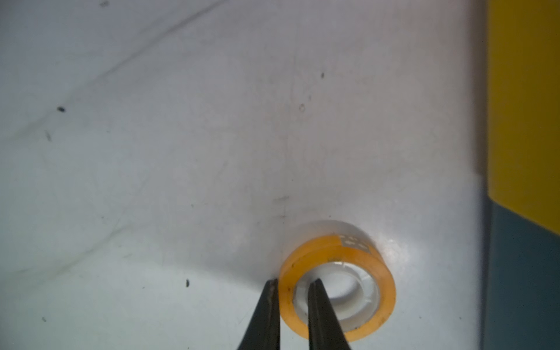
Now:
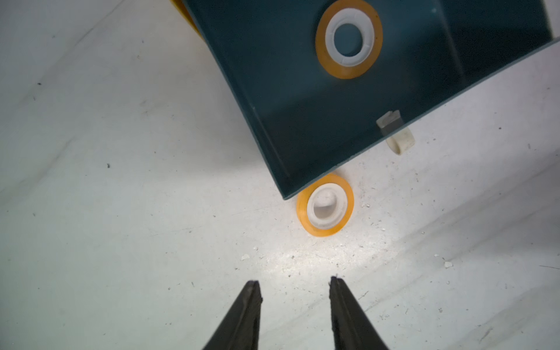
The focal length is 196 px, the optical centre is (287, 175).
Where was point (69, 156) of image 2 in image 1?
[118, 259]
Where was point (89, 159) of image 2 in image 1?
[155, 272]
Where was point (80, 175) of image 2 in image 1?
[135, 290]
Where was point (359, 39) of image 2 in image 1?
out of view
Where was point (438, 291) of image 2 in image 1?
out of view
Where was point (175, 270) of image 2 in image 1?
out of view
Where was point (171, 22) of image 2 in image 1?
[421, 58]
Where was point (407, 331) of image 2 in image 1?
out of view
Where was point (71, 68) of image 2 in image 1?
[147, 102]
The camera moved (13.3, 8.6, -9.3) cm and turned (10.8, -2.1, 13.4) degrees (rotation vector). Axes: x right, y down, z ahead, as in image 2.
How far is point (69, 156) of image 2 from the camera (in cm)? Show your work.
Same point in image 1: (118, 259)
Lens distortion: small
Corrected for the turn = (118, 259) rotated by (-10.8, 2.1, -13.4) degrees = (140, 345)
Disparity in y = 345 - 156 = 189 px
Pixels from centre = 345 - 175 = 170 px
Depth = (focal length * move down - pixels from centre * move ahead) / disparity = (196 * 8.6 - 170 * (-9.3)) / 189 = (1685.6 - (-1581)) / 189 = 3266.6 / 189 = 17.3 cm
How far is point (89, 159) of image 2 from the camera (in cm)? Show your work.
Same point in image 1: (155, 272)
Lens distortion: small, but non-square pixels can throw off triangulation
Depth by eye ~ 17.6 cm
